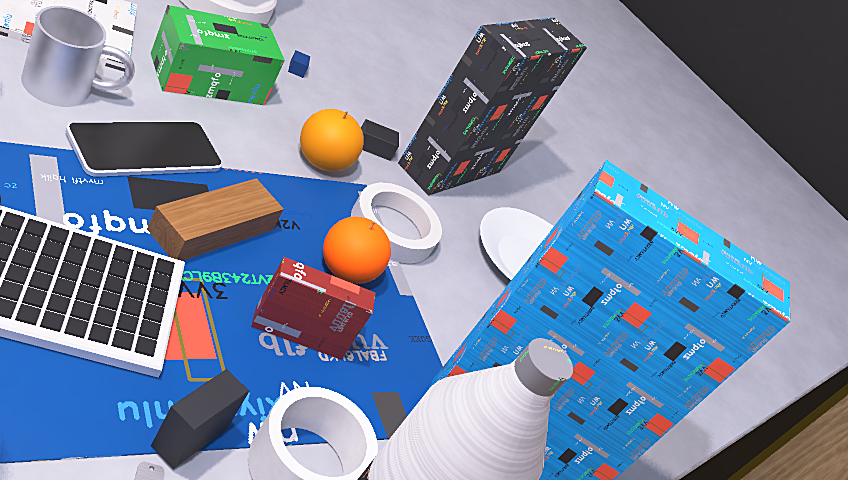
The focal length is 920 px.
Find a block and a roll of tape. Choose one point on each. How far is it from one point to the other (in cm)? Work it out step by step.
Block: at (214, 219), depth ≈ 88.7 cm
Roll of tape: at (319, 420), depth ≈ 79.6 cm
Offset across the image ≈ 20.9 cm
Depth offset = 88.7 - 79.6 = 9.1 cm
Distance = √(offset across the image² + depth offset²) = √(20.9² + 9.1²) = 22.8 cm
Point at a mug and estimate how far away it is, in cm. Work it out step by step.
Position in the image: (68, 64)
Opposite edges: (70, 106), (92, 17)
Size in pixels = √((92 - 70)² + (106 - 17)²) = 92 px
Real size ≈ 9.5 cm
Depth = focal length · real size / size in pixels = 920 · 9.5 / 92 = 95.0 cm
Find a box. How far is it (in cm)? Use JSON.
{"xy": [628, 322], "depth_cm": 74.6}
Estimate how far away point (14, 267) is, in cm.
75.9
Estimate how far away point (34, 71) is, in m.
0.922
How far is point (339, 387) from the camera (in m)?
0.856
